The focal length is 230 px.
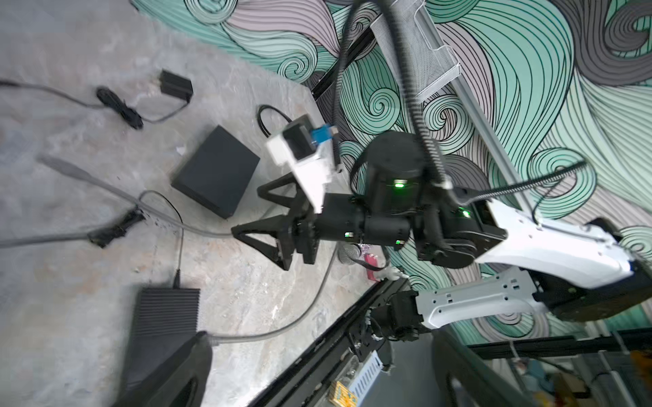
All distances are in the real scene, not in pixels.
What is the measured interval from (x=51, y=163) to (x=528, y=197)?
937 mm

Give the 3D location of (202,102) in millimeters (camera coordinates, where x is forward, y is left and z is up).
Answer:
(489, 254, 213)

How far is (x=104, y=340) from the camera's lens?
251 mm

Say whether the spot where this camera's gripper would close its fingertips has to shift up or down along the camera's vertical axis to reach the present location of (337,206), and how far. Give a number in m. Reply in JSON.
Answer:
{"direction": "up", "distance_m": 0.054}

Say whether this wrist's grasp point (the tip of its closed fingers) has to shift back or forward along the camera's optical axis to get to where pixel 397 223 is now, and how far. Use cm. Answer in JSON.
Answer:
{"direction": "forward", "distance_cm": 15.6}

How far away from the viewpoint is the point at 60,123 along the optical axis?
0.993 ft

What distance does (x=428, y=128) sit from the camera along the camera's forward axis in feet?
2.432

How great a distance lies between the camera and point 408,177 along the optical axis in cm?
20.0

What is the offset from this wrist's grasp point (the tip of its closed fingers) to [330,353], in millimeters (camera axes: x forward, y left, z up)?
(363, -21, -220)

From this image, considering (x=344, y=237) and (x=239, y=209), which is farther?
(x=239, y=209)

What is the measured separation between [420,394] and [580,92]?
0.799m

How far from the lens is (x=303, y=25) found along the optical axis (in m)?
0.688

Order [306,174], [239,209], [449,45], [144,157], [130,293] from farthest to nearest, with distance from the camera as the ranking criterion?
[449,45] > [239,209] > [144,157] > [130,293] > [306,174]

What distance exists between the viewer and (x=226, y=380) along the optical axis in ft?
1.039

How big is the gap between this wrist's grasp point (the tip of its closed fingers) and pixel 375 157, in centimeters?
16.0

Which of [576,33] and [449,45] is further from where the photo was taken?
[449,45]

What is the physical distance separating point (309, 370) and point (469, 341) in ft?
1.977

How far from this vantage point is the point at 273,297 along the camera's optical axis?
0.419 meters

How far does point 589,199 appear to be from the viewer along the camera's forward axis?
1.796 feet

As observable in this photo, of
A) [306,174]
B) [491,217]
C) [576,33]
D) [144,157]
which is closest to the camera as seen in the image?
[306,174]

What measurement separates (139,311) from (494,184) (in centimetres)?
83.2

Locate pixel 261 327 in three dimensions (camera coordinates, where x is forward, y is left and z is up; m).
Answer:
(0.381, 0.100, -0.185)

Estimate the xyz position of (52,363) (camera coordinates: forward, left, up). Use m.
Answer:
(0.221, 0.262, -0.140)

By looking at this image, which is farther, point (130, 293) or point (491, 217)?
point (130, 293)

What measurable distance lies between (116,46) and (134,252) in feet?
1.168

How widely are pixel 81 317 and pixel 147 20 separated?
1.761ft

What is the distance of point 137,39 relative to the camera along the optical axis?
437 millimetres
